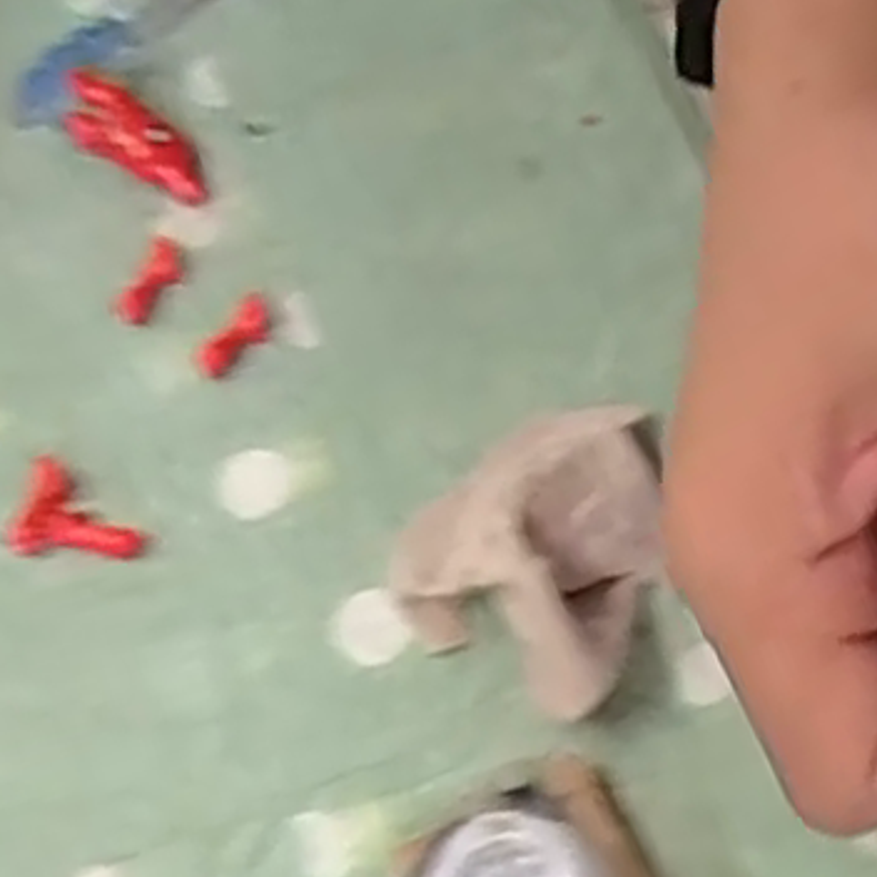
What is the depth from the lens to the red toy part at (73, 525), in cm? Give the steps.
Edges: (6, 538), (148, 539)
Physical size across the line of sight ≈ 3.3 cm
Size in pixels = √((148 - 6)² + (539 - 538)²) = 142 px
Focal length ≈ 1580 px
Depth = focal length · physical size / size in pixels = 1580 · 3.3 / 142 = 36.7 cm
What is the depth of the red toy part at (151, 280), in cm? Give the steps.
Edges: (177, 240), (126, 325)
Physical size across the line of sight ≈ 2.4 cm
Size in pixels = √((177 - 126)² + (325 - 240)²) = 99 px
Depth = focal length · physical size / size in pixels = 1580 · 2.4 / 99 = 38.3 cm
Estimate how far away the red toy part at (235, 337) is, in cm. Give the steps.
Edges: (270, 304), (203, 376)
Physical size across the line of sight ≈ 2.4 cm
Size in pixels = √((270 - 203)² + (376 - 304)²) = 98 px
Depth = focal length · physical size / size in pixels = 1580 · 2.4 / 98 = 38.7 cm
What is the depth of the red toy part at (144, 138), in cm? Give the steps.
Edges: (65, 103), (209, 183)
Physical size across the line of sight ≈ 4.1 cm
Size in pixels = √((209 - 65)² + (183 - 103)²) = 165 px
Depth = focal length · physical size / size in pixels = 1580 · 4.1 / 165 = 39.3 cm
